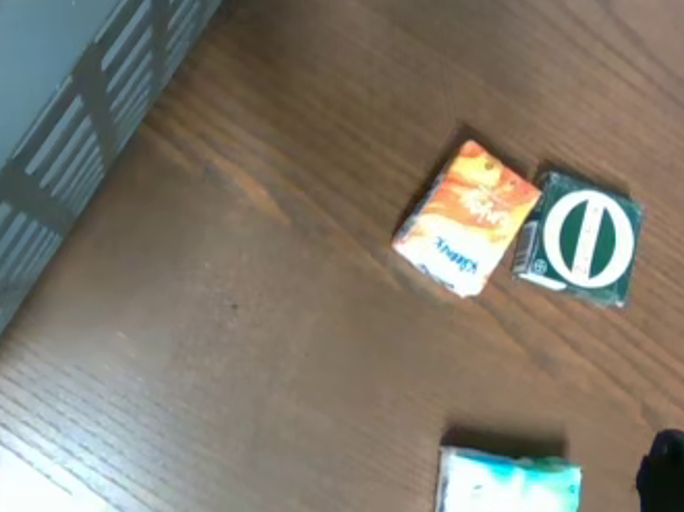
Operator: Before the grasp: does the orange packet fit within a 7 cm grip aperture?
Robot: Yes.
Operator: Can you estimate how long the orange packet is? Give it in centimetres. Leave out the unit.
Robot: 7.5
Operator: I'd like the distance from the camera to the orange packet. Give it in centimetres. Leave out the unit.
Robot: 36.9
